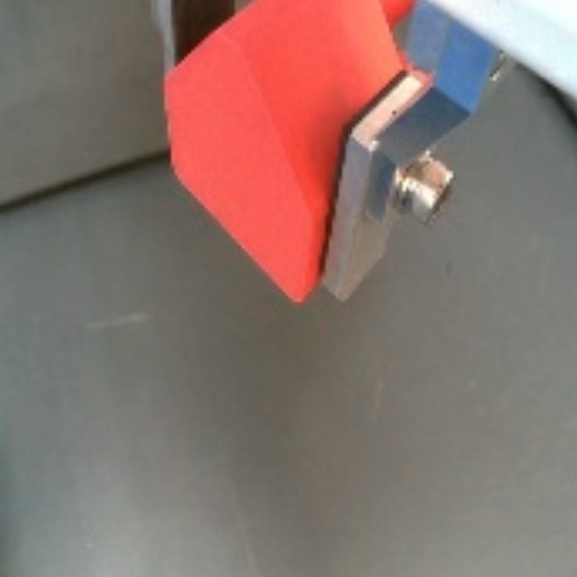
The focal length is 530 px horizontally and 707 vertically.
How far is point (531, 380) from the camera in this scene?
0.840ft

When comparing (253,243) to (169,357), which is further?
(169,357)

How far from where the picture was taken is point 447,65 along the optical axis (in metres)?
0.102

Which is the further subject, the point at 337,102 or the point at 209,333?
the point at 209,333

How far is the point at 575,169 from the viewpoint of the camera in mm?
318

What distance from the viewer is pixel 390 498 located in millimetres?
225

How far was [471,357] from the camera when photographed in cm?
25.8

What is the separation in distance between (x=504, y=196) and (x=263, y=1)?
219 mm

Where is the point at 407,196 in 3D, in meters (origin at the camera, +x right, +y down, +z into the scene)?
(0.024, -0.014, 0.109)

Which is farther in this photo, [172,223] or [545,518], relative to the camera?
[172,223]

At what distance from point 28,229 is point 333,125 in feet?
0.653

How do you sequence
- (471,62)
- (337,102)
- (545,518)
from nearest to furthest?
(471,62), (337,102), (545,518)

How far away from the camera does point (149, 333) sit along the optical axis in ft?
0.800

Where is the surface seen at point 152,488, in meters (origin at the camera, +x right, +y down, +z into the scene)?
(-0.057, 0.063, 0.215)

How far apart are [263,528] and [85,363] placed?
98 millimetres

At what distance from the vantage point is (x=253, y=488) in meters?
0.220

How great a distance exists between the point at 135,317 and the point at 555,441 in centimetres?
19.5

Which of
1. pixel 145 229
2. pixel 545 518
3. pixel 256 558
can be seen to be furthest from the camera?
pixel 145 229

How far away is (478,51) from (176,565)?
174mm

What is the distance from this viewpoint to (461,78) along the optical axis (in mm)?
102

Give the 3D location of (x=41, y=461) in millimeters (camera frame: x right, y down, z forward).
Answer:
(-105, 55, 213)

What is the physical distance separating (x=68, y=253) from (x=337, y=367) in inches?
5.52

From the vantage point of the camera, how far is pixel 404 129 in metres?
0.107
